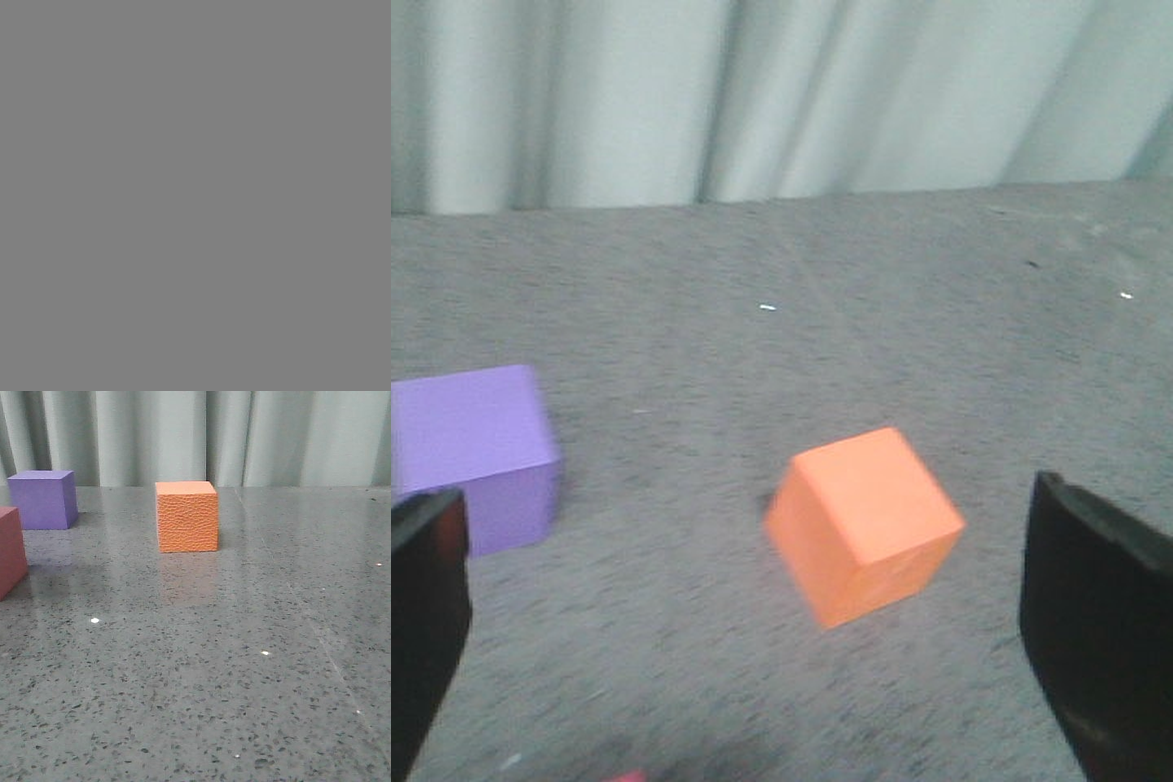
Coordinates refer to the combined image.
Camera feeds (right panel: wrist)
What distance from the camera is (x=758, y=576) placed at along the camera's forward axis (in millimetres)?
396

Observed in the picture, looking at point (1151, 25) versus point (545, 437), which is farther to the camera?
point (1151, 25)

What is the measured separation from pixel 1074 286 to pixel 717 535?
1.304 ft

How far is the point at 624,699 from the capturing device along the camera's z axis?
0.338 metres

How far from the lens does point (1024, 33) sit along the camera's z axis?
0.632 metres

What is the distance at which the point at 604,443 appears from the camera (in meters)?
0.427

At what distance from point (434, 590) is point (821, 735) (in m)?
0.295

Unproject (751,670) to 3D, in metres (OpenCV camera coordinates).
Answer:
(-0.014, 0.124, 0.362)

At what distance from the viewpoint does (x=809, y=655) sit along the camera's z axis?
373 millimetres

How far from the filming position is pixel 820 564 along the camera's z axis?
375mm

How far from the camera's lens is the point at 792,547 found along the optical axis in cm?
39.5

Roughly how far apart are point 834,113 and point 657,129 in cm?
14.2

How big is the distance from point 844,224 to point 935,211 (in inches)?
3.81

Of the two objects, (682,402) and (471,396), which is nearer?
(471,396)

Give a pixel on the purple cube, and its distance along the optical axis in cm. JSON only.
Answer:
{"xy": [474, 451], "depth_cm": 33.2}

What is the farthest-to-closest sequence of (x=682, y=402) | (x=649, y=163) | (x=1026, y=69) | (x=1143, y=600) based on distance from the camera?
(x=1026, y=69) → (x=649, y=163) → (x=682, y=402) → (x=1143, y=600)

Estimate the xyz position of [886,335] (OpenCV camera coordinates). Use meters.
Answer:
(0.072, -0.039, 0.552)

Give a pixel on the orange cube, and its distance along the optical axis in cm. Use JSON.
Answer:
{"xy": [861, 522], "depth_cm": 35.8}

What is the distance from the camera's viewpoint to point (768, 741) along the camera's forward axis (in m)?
0.342
